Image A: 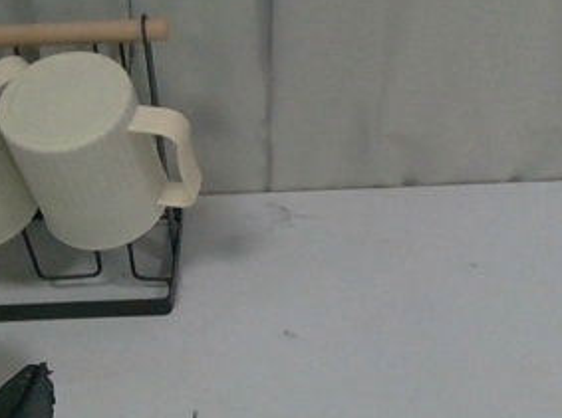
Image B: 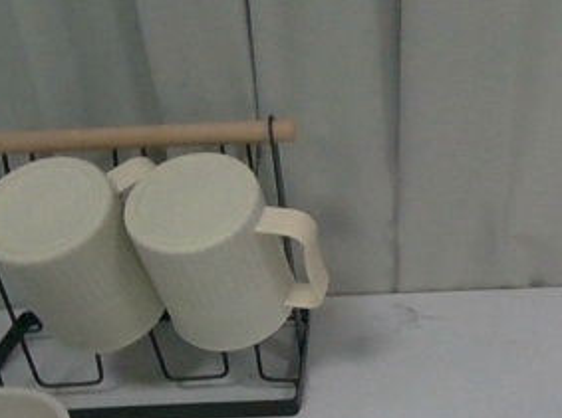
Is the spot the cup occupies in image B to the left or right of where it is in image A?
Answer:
Right.
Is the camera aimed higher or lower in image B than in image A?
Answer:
Higher.
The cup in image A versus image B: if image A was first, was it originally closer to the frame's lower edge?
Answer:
No.
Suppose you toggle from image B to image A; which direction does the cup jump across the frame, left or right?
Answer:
Left.
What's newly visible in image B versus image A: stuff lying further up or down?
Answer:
Up.
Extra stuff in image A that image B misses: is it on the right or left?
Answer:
Right.
